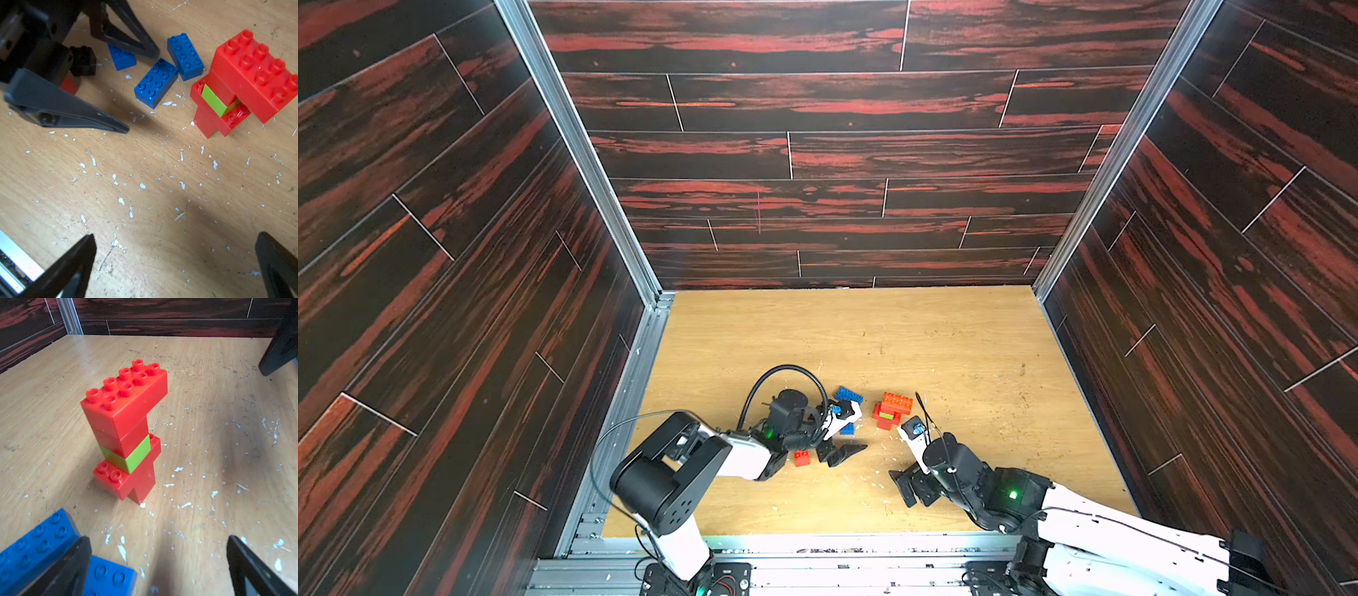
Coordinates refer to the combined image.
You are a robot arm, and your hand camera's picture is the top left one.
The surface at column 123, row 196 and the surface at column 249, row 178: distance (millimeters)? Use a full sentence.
The surface at column 249, row 178 lies at a distance from the surface at column 123, row 196 of about 159 millimeters.
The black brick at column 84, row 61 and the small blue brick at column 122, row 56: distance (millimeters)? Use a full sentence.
The small blue brick at column 122, row 56 lies at a distance from the black brick at column 84, row 61 of about 53 millimeters.
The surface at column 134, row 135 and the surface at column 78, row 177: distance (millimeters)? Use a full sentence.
The surface at column 78, row 177 lies at a distance from the surface at column 134, row 135 of about 85 millimeters.
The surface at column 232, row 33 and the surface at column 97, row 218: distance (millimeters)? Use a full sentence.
The surface at column 97, row 218 lies at a distance from the surface at column 232, row 33 of about 334 millimeters.
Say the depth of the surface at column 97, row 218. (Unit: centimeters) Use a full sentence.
The range from the camera to the surface at column 97, row 218 is 20.5 centimeters.
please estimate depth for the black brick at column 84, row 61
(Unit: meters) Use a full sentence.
The black brick at column 84, row 61 has a depth from the camera of 0.245 meters.
